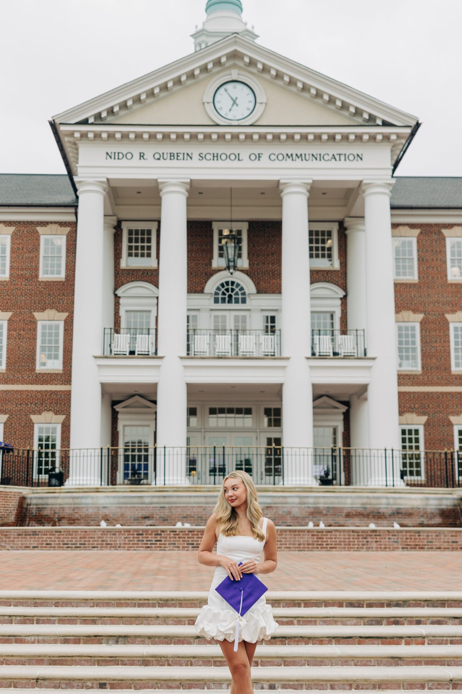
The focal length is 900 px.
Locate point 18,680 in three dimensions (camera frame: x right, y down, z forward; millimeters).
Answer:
(-1886, 2960, 7925)

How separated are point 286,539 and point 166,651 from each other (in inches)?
405

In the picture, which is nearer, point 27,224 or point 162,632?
point 162,632

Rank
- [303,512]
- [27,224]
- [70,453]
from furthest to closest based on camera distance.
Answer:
[27,224]
[70,453]
[303,512]

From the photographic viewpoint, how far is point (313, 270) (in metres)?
33.5

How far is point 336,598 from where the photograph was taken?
373 inches

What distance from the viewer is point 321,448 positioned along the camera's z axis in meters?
30.8

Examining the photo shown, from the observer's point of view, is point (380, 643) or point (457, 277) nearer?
point (380, 643)

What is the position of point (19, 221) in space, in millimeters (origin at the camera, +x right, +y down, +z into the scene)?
(-7977, -4740, 33804)

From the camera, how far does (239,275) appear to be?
3330cm

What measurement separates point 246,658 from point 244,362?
2288 cm

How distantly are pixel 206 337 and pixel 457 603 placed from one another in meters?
21.4

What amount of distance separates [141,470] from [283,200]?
1076 cm

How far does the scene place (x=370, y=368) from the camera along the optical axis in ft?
94.0

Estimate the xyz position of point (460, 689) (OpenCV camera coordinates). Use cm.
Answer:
(203, 303, 793)

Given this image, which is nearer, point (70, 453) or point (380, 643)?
point (380, 643)

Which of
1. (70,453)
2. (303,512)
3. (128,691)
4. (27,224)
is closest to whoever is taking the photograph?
(128,691)

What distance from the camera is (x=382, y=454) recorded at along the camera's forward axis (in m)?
27.4

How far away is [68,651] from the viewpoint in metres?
8.34

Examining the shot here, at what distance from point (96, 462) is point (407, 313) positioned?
13521 millimetres

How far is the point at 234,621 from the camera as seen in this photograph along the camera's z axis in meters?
5.97

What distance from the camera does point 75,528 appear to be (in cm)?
1860

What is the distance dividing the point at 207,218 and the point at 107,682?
26725mm
